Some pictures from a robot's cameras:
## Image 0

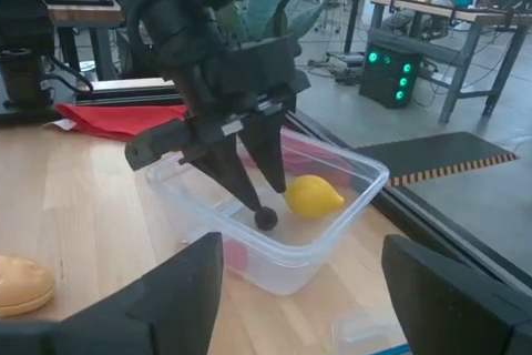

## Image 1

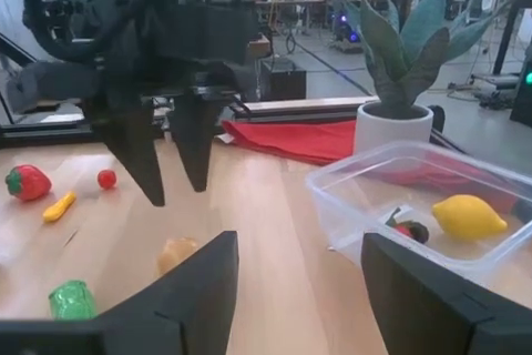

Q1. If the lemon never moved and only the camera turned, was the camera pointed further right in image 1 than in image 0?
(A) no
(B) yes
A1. (A)

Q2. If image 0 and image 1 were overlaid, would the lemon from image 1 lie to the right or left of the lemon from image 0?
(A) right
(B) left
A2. (A)

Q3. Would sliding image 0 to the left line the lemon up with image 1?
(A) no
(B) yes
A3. (A)

